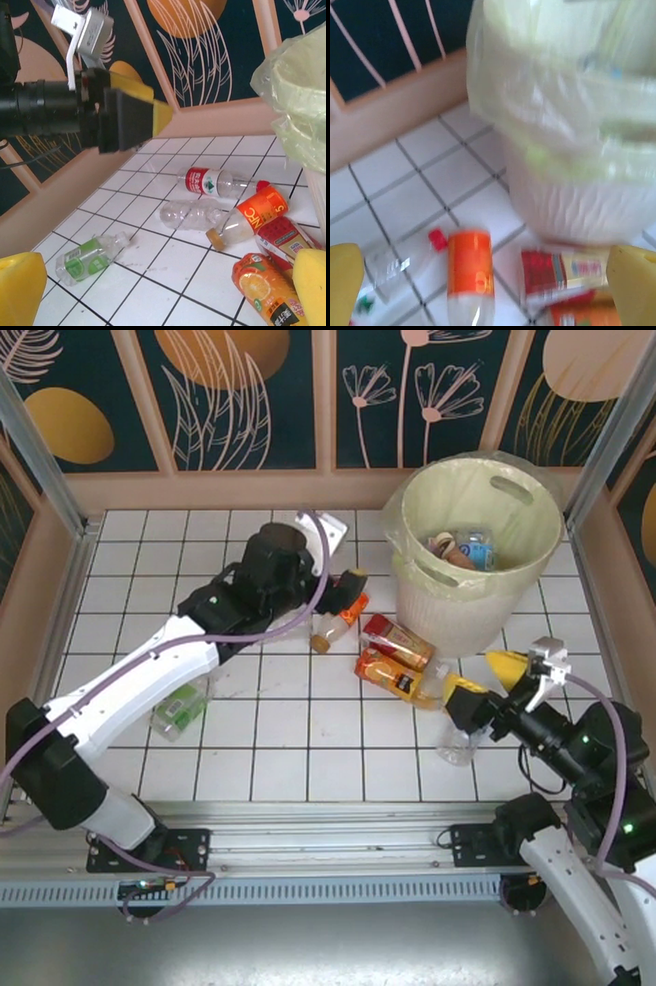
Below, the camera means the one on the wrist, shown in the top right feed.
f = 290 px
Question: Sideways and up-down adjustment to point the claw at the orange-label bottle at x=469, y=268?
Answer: 1.5 centimetres left and 20.0 centimetres down, roughly.

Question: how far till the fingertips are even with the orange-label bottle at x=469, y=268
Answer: About 17.5 centimetres along the axis.

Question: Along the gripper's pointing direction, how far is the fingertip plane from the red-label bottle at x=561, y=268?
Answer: 16.3 centimetres from the fingertips.

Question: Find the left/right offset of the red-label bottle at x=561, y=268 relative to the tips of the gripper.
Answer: My estimate is 9.0 centimetres right.

